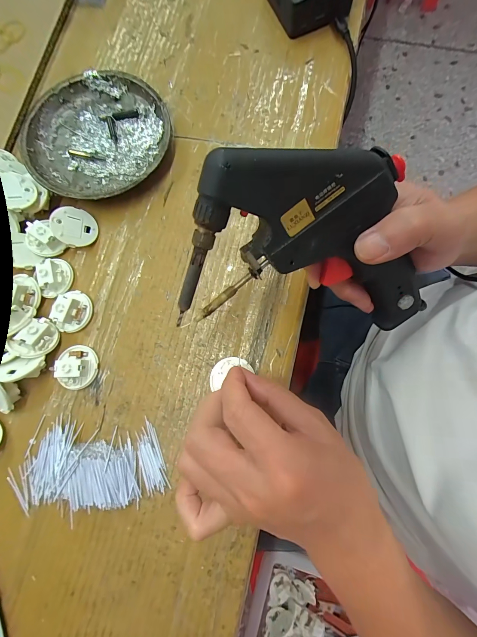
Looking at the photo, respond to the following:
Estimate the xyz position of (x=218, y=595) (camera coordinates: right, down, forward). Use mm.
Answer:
(-16, 210, 205)

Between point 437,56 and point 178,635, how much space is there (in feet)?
6.611

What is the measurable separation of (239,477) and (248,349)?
0.106 m

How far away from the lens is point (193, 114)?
0.286 meters

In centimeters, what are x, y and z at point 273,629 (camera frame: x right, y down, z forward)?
(5.4, 48.4, 41.8)

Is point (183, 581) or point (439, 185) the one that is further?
point (439, 185)

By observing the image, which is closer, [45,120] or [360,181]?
[360,181]

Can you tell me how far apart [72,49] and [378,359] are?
521 millimetres

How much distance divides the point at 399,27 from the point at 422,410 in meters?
1.879

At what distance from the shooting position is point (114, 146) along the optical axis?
0.281m

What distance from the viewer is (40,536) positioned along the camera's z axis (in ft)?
0.731

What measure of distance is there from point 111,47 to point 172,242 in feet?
0.854

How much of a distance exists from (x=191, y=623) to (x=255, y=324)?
0.234 m

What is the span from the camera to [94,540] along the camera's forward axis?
0.219 meters

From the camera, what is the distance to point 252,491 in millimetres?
149

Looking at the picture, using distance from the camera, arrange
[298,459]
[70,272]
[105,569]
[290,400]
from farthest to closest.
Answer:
[70,272], [105,569], [290,400], [298,459]

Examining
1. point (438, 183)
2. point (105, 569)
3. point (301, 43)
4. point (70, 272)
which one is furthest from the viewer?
point (438, 183)

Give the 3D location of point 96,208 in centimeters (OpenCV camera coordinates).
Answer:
(-14.4, -11.1, 27.2)

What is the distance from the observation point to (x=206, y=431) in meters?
0.166

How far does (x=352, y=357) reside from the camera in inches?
14.96

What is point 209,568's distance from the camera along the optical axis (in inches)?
8.23

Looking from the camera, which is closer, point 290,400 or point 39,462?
point 290,400

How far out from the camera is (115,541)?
217 millimetres
